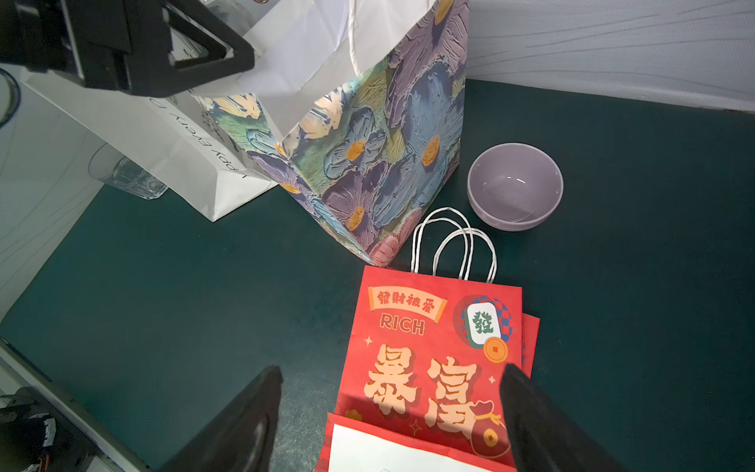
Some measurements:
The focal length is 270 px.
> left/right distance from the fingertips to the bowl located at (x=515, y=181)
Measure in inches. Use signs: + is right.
+7.3
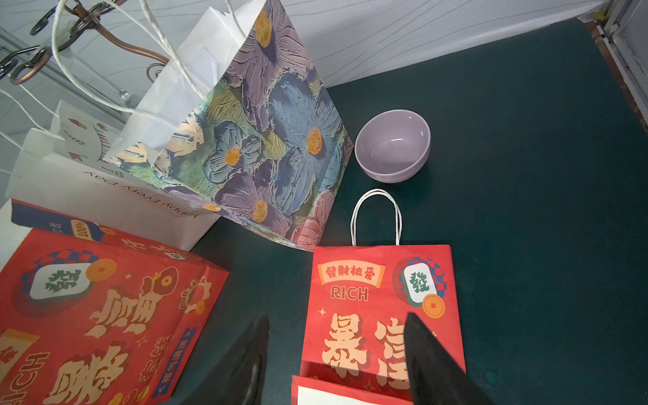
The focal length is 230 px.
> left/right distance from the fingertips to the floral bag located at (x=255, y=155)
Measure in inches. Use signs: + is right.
-3.4
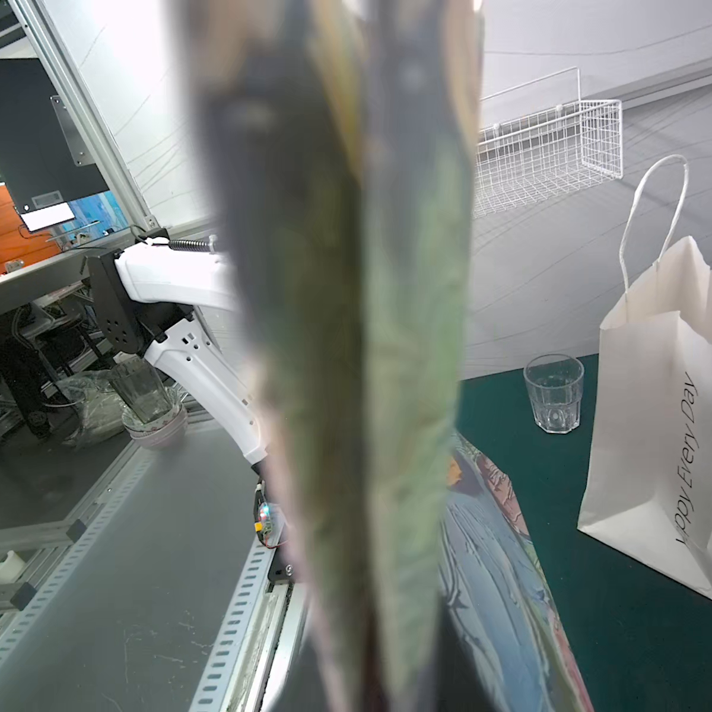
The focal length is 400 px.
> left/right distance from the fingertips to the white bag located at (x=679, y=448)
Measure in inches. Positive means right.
+11.0
